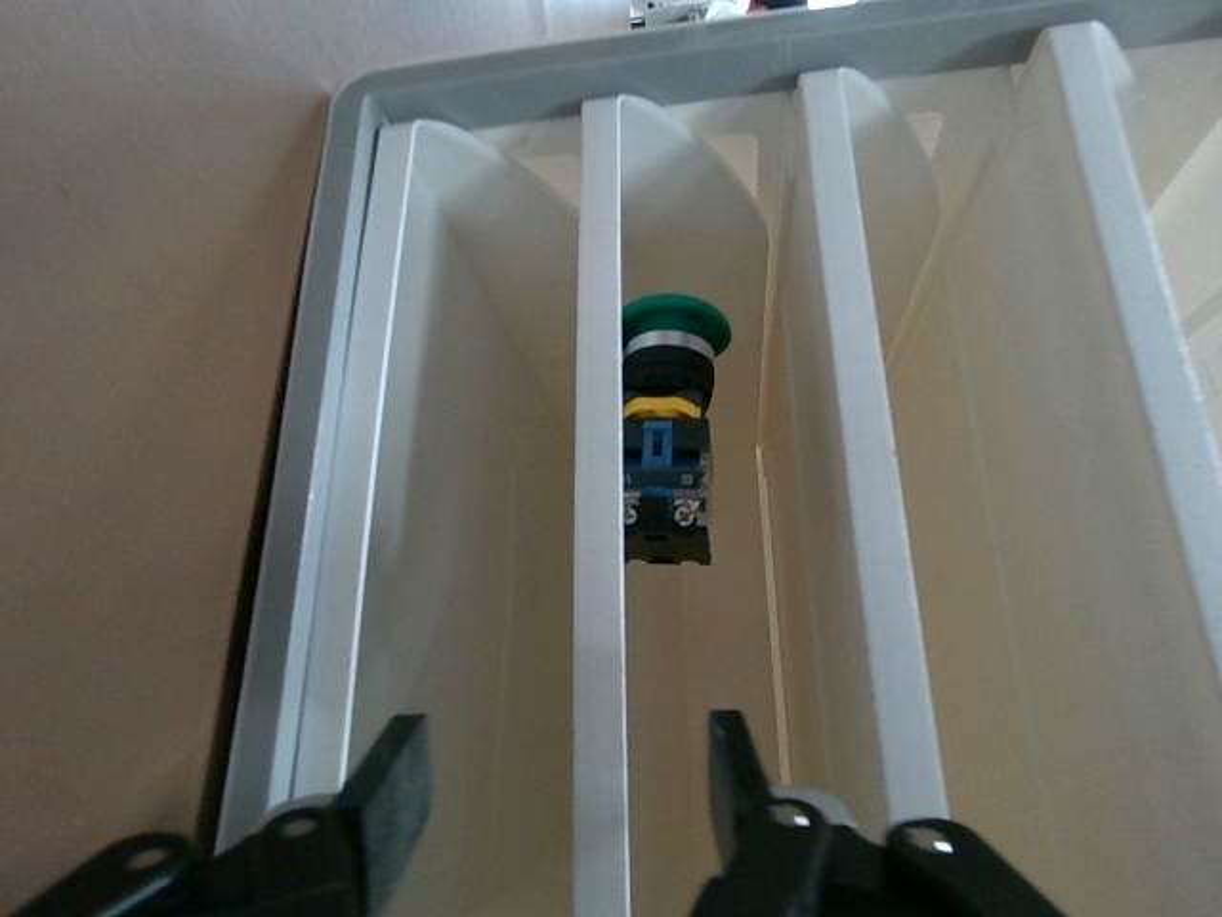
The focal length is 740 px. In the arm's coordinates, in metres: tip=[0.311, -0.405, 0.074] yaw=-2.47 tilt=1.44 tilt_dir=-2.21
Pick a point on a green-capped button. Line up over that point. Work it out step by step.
Green-capped button: at (667, 430)
Spot straight below the gripper: (570, 746)
Error right in the image ≈ 0.037 m
Error up in the image ≈ 0.079 m
Image right, in the arm's axes = (cos(yaw), sin(yaw)) = (cos(-2.47), sin(-2.47)) = (-0.783, -0.622)
Image up, in the arm's axes = (-sin(yaw), cos(yaw)) = (0.622, -0.783)
Move = error right · image right + error up · image up = 0.037 · (-0.783, -0.622) + 0.079 · (0.622, -0.783) = (0.020, -0.085) m
Goal = tip + move = (0.311, -0.405) + (0.020, -0.085) = (0.331, -0.490) m
Length of the move = √(0.020² + (-0.085)²) = 0.087 m
Already lined up (within 0.02 m)? 0.087 ≥ 0.02, so no
